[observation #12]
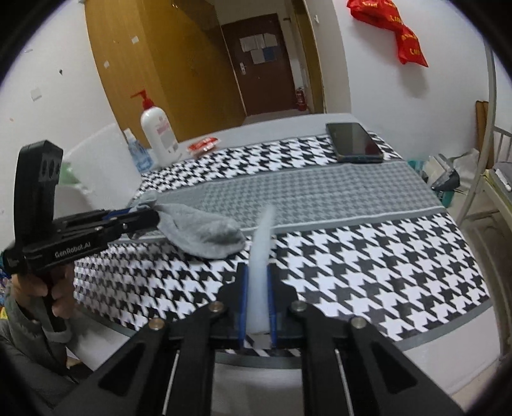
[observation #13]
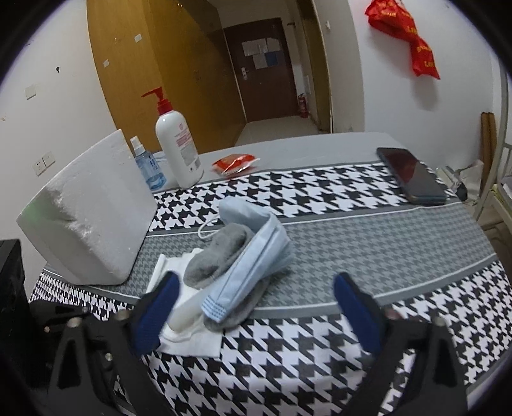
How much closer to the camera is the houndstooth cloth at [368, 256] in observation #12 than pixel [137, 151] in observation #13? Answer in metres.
0.196 m.
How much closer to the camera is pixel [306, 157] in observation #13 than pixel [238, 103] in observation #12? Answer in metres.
2.717 m.
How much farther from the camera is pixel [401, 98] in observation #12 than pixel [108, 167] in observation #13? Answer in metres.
0.646 m.
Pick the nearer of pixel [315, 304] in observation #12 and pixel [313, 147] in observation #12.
Pixel [315, 304] in observation #12.
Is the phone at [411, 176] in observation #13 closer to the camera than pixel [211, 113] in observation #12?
Yes.
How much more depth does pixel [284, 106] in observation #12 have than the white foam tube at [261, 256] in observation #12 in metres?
3.187 m.
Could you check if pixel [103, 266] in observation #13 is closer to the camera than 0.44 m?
Yes.
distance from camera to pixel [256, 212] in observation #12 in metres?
0.225 m.
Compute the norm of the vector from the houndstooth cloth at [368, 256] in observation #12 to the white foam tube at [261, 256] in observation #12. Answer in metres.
0.096 m.
